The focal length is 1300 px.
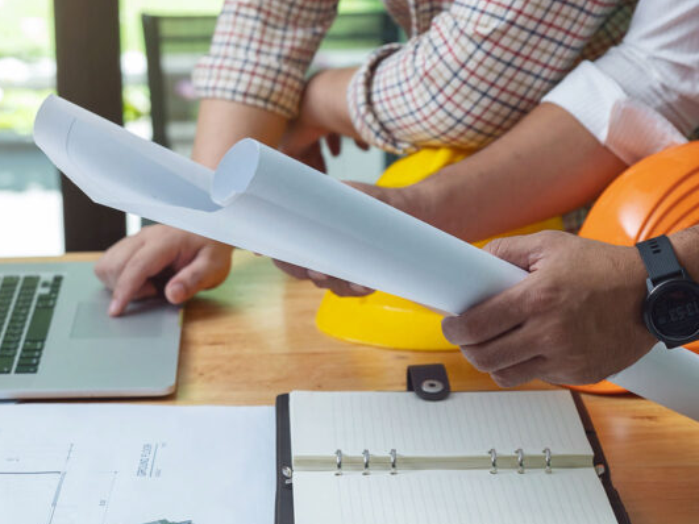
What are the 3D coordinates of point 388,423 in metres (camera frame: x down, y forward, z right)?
(0.12, 1.00, 0.03)

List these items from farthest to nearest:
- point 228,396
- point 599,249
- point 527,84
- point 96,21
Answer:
point 96,21
point 527,84
point 228,396
point 599,249

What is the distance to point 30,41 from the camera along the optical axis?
8.24 ft

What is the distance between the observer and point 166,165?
2.58 feet

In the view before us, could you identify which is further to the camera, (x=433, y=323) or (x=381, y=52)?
(x=381, y=52)

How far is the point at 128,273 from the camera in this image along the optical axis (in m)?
1.27

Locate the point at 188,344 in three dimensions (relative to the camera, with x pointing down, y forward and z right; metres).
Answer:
(0.08, 1.23, -0.15)

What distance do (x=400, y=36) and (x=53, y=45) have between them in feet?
2.10

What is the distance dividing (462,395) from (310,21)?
2.01 feet

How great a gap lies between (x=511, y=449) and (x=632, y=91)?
18.1 inches

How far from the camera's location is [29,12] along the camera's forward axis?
249cm

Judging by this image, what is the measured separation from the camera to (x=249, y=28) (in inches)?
59.0

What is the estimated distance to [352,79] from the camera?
4.70 ft

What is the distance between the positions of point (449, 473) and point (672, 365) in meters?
0.18

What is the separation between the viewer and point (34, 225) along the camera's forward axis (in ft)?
8.92

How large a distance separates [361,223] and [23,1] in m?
1.88

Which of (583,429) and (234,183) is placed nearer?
(234,183)

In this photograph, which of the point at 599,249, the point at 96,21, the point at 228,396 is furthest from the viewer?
the point at 96,21

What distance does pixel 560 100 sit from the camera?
1.29m

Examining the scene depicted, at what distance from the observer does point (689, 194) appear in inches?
44.2

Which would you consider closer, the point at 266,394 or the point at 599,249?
the point at 599,249

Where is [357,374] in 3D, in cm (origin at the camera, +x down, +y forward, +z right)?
(10, 116, 1)

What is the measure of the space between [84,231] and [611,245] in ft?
5.38
